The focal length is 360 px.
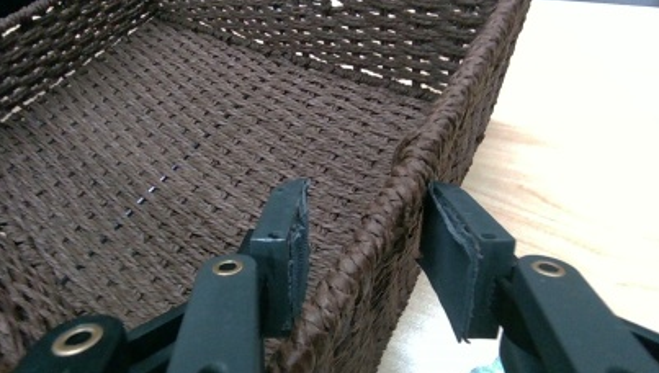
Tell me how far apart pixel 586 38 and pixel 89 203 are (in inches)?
16.33

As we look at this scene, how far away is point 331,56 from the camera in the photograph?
282 mm

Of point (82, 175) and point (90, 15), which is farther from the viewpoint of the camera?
point (90, 15)

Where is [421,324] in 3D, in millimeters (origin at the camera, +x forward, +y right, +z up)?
(181, 47, -71)

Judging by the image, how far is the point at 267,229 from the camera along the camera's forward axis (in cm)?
7.6

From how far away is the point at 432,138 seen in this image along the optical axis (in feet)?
0.313

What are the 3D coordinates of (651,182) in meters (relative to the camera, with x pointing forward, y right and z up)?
(0.212, 0.196, 0.003)

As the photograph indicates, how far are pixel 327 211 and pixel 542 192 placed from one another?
13.3 cm

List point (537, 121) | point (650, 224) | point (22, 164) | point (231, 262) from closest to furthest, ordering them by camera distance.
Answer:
point (231, 262) → point (650, 224) → point (537, 121) → point (22, 164)

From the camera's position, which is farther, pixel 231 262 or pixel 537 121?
pixel 537 121

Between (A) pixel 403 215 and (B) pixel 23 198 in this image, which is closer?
(A) pixel 403 215

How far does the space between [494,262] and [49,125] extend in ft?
1.181

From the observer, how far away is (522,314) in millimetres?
62

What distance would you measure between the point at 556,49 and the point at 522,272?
308mm

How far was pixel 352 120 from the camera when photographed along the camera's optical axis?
0.846 ft

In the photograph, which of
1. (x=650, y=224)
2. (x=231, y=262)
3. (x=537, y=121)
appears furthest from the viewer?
(x=537, y=121)

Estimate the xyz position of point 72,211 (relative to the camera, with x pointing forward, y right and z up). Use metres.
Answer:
(0.245, -0.176, -0.017)

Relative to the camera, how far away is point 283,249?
0.236 ft

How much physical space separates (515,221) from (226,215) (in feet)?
0.577

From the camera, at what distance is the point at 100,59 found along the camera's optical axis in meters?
0.345

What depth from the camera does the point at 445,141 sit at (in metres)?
0.098

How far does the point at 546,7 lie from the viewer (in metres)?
0.334

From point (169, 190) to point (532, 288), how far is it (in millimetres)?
232
